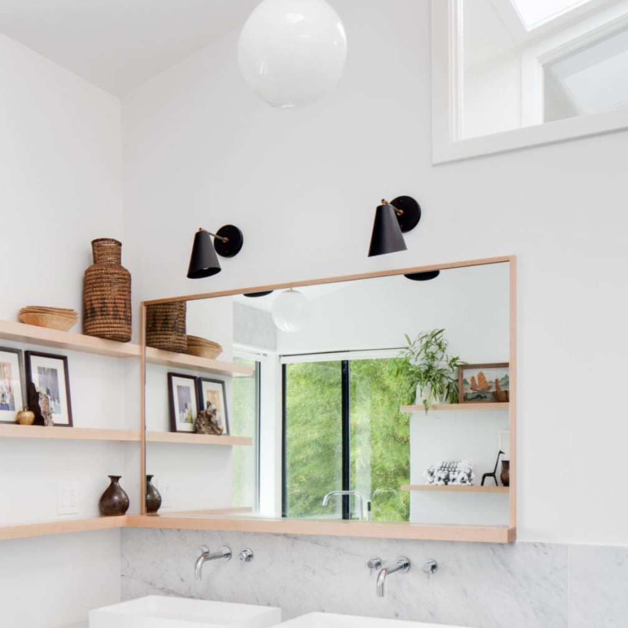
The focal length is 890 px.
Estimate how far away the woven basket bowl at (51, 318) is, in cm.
310.9
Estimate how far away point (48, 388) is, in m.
3.250
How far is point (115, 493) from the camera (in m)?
3.482
